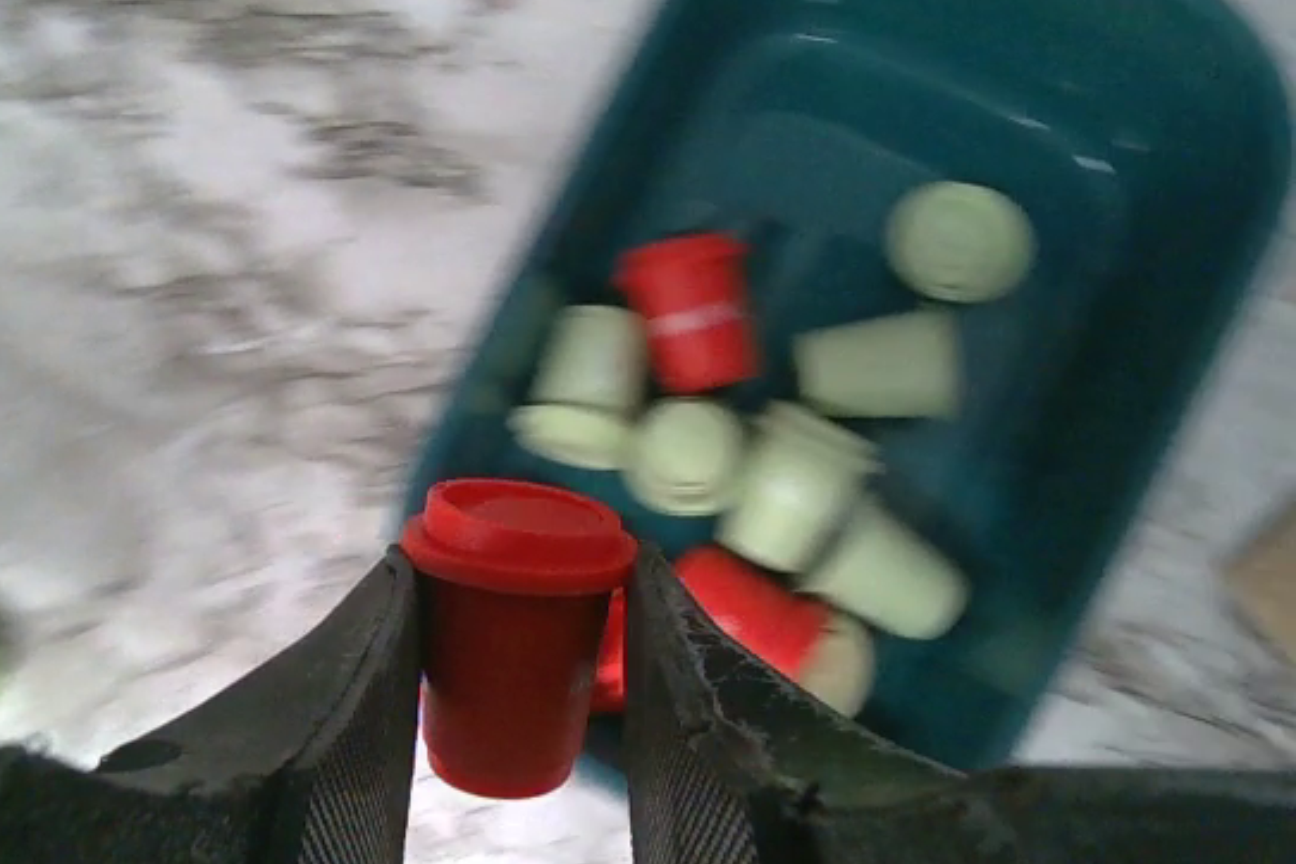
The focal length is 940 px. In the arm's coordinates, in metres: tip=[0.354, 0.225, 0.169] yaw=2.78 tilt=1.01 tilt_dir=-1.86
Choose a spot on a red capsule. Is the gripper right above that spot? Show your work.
Red capsule: pixel (516, 655)
Spot straight below the gripper: (501, 581)
Gap right in the picture ≈ 0.005 m
Gap up in the picture ≈ -0.011 m
Picture right, in the arm's axes = (cos(yaw), sin(yaw)) = (cos(2.78), sin(2.78)) = (-0.935, 0.354)
Picture up, in the arm's axes = (-sin(yaw), cos(yaw)) = (-0.354, -0.935)
Move = gap right × picture right + gap up × picture up = 0.005 × (-0.935, 0.354) + (-0.011) × (-0.354, -0.935) = (-0.001, 0.012) m
Goal = tip + move = (0.354, 0.225) + (-0.001, 0.012) = (0.353, 0.237) m
Length of the move = √((-0.001)² + 0.012²) = 0.012 m
Lined up (within 0.02 m)? 0.012 < 0.02, so yes
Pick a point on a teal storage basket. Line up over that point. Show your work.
Teal storage basket: pixel (1010, 82)
Spot straight below the gripper: (501, 581)
Gap right in the picture ≈ 0.135 m
Gap up in the picture ≈ 0.149 m
Picture right, in the arm's axes = (cos(yaw), sin(yaw)) = (cos(2.78), sin(2.78)) = (-0.935, 0.354)
Picture up, in the arm's axes = (-sin(yaw), cos(yaw)) = (-0.354, -0.935)
Move = gap right × picture right + gap up × picture up = 0.135 × (-0.935, 0.354) + 0.149 × (-0.354, -0.935) = (-0.179, -0.092) m
Goal = tip + move = (0.354, 0.225) + (-0.179, -0.092) = (0.175, 0.133) m
Length of the move = √((-0.179)² + (-0.092)²) = 0.201 m
Lined up before moving (within 0.02 m)? 0.201 ≥ 0.02, so no
